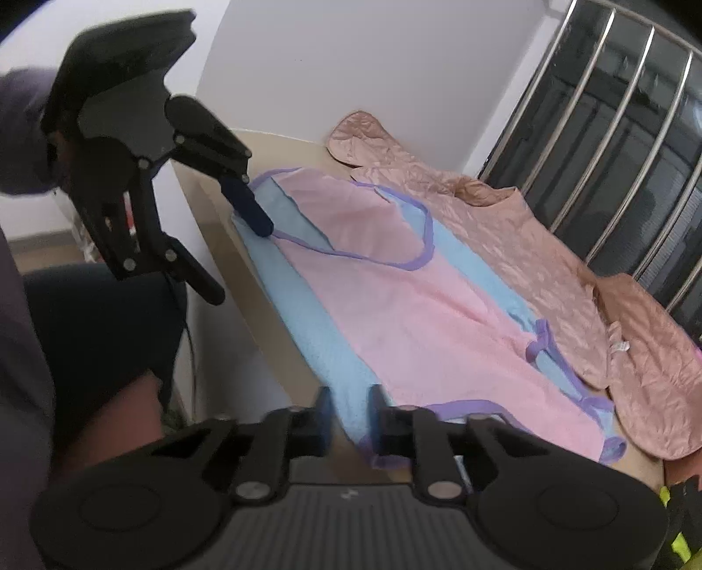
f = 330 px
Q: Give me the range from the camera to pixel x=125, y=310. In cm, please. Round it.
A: The camera is 28cm from pixel x=125, y=310.
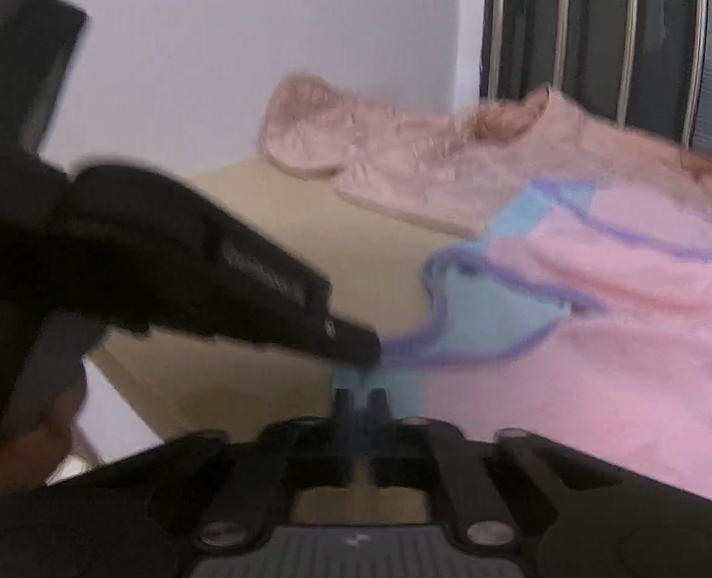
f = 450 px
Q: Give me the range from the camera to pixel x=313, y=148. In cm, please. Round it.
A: The camera is 58cm from pixel x=313, y=148.
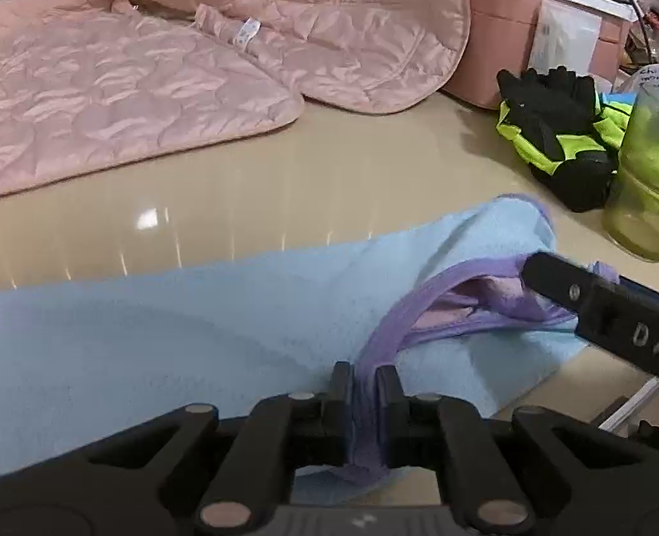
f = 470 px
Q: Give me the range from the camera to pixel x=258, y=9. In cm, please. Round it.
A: The camera is 58cm from pixel x=258, y=9.
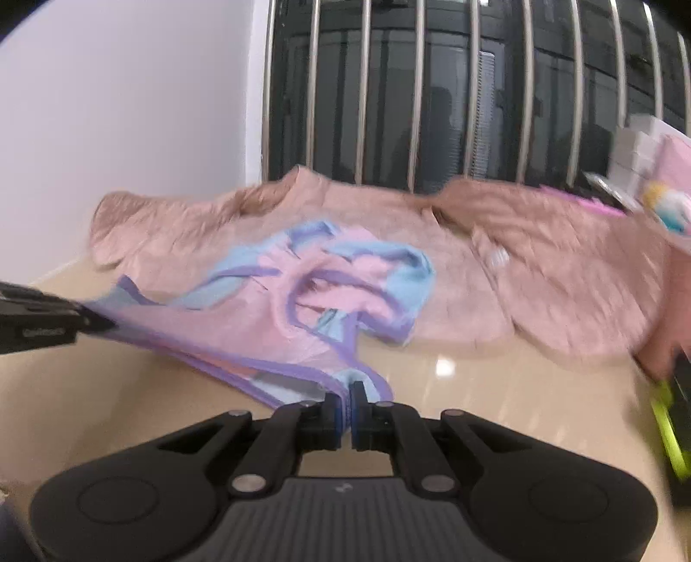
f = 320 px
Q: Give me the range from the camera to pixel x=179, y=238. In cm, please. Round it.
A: The camera is 46cm from pixel x=179, y=238.
